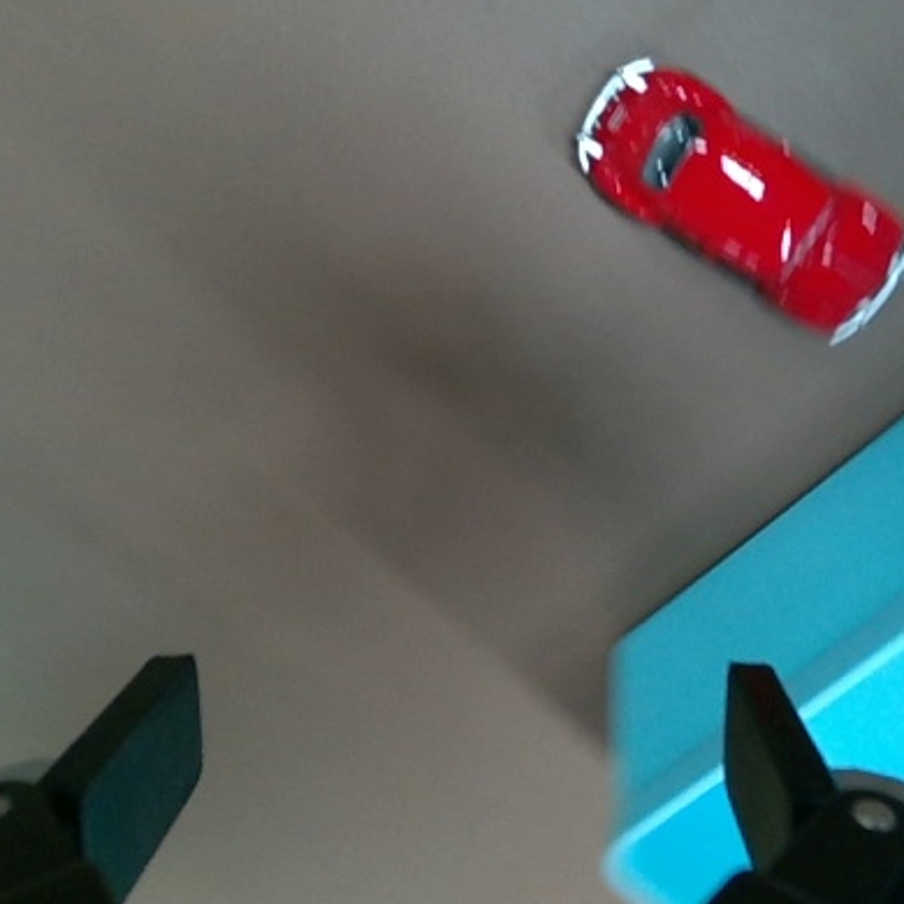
Centering the tool tip on the red beetle toy near 666,147 calls for a sideways translation of five centimetres to the right.
The fingertips would come level with the red beetle toy near 666,147 after a forward move of twelve centimetres.
